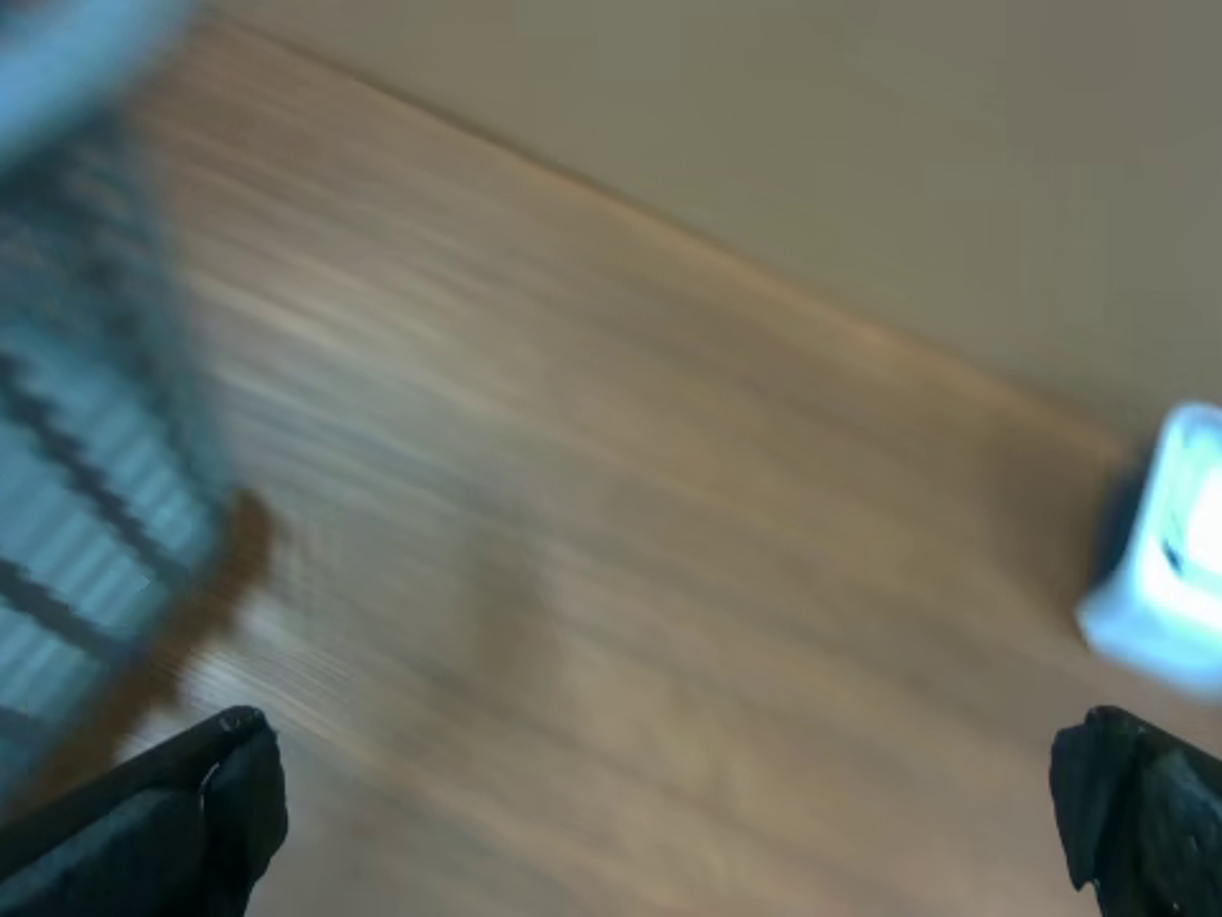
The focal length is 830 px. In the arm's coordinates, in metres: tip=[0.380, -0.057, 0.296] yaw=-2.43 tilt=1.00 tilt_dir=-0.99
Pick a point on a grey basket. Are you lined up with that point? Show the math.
Grey basket: pixel (49, 475)
Spot straight below the gripper: (531, 893)
Gap right in the image: about -0.165 m
Gap up in the image: about 0.104 m
Image right, in the arm's axes = (cos(yaw), sin(yaw)) = (cos(-2.43), sin(-2.43)) = (-0.757, -0.653)
Image up, in the arm's axes = (-sin(yaw), cos(yaw)) = (0.653, -0.757)
Move = gap right * image right + gap up * image up = -0.165 * (-0.757, -0.653) + 0.104 * (0.653, -0.757) = (0.193, 0.029) m
Target = tip + move = (0.380, -0.057) + (0.193, 0.029) = (0.573, -0.028) m
Length of the move = sqrt(0.193^2 + 0.029^2) = 0.195 m
Lined up (within 0.02 m)? 0.195 >= 0.02, so no
